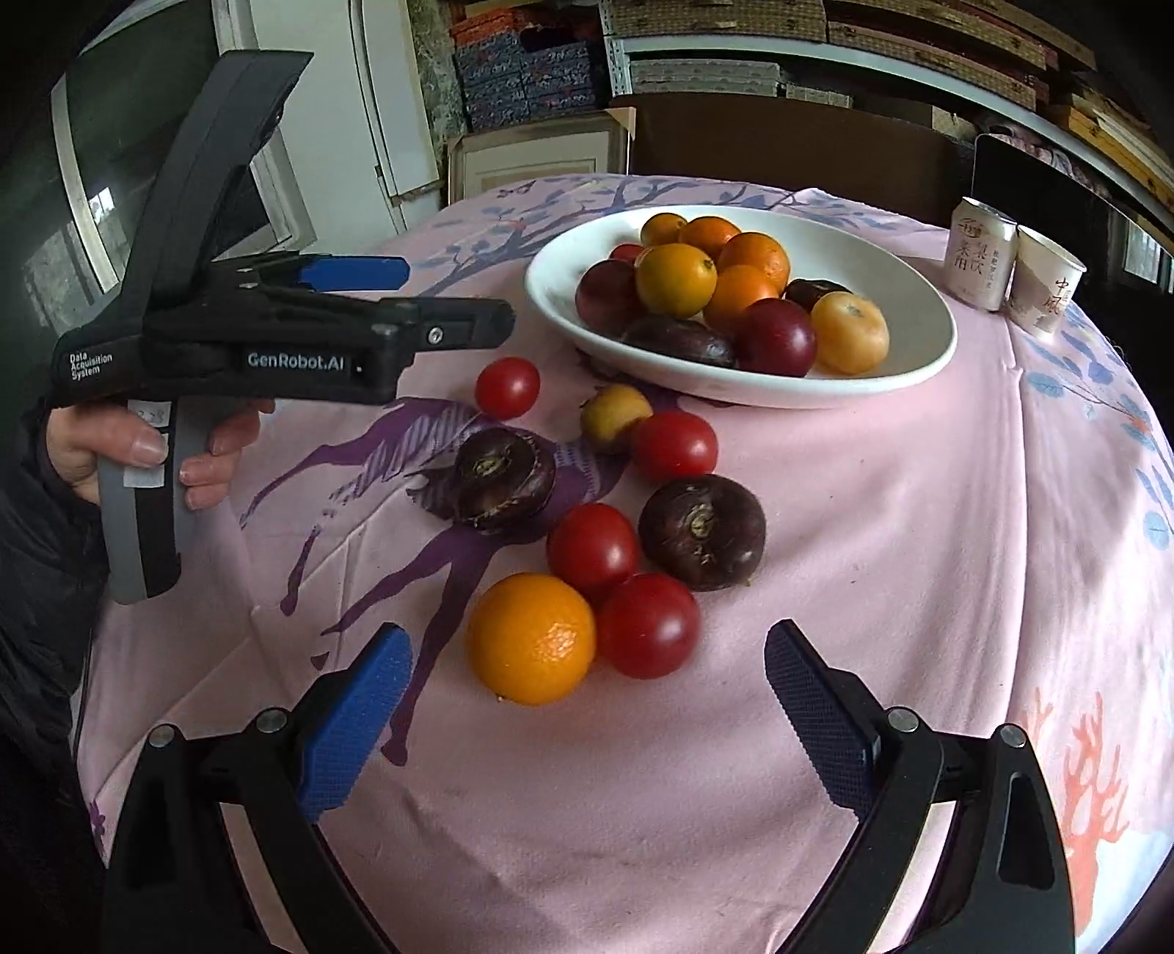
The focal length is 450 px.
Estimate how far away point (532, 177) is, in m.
1.067
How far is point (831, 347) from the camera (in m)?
0.178
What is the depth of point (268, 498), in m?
0.200
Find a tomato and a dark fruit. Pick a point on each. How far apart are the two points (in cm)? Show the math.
Tomato: at (650, 621), depth ≈ 11.7 cm
Dark fruit: at (703, 528), depth ≈ 13.7 cm
Difference across the image ≈ 3.0 cm
Depth difference = 13.7 − 11.7 = 2.0 cm
Distance = √(difference across the image² + depth difference²) = √(3.0² + 2.0²) = 3.6 cm
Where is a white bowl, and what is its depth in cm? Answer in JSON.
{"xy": [923, 336], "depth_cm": 18.6}
